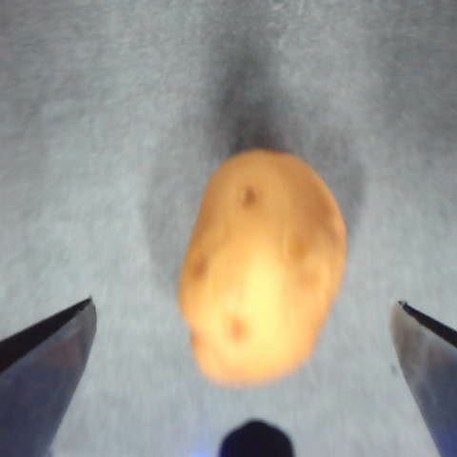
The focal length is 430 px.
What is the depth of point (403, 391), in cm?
21.5
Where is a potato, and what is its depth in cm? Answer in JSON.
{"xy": [264, 266], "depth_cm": 15.8}
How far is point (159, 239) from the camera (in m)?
0.22
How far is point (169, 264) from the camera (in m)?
0.22
